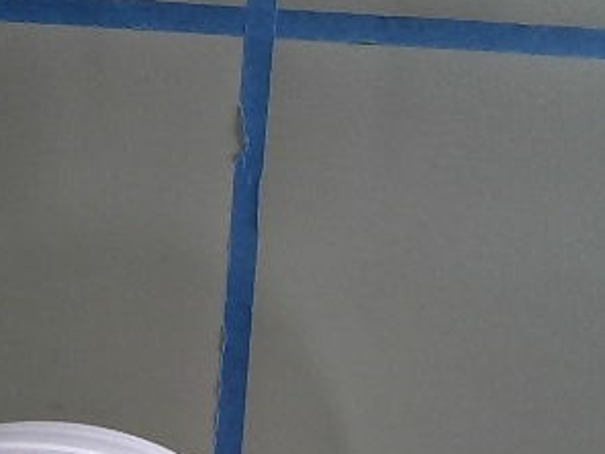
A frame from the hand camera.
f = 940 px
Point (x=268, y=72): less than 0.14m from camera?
no
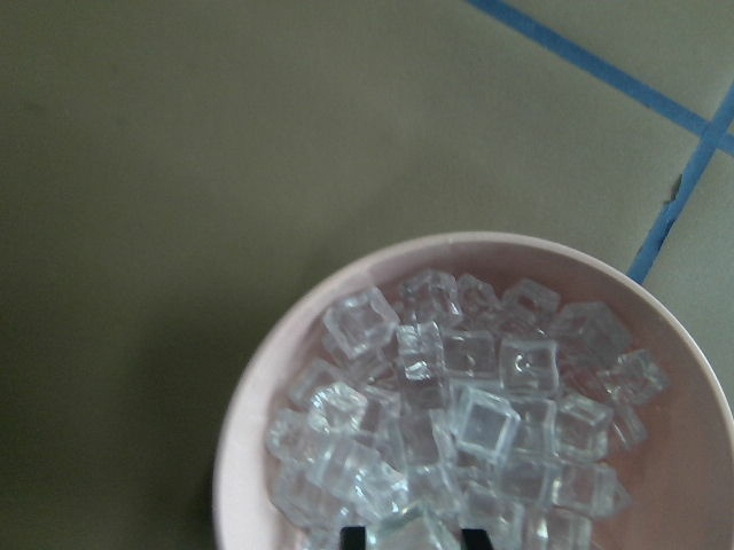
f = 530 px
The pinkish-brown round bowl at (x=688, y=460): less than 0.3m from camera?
yes
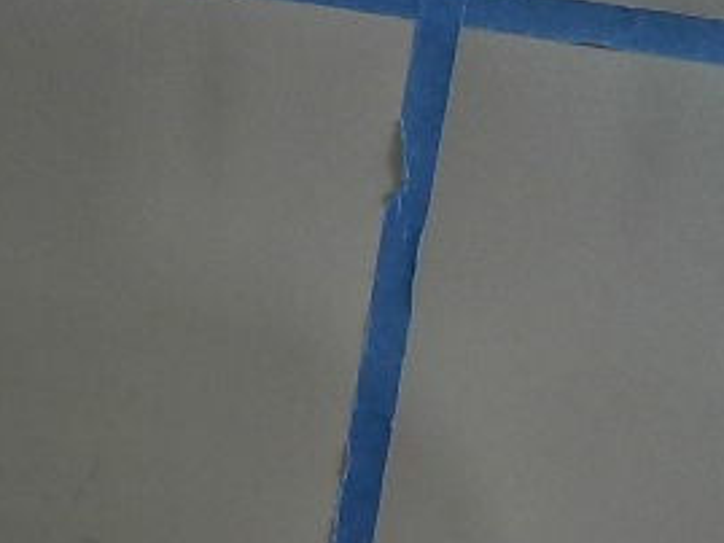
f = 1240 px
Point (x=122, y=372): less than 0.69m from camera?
yes
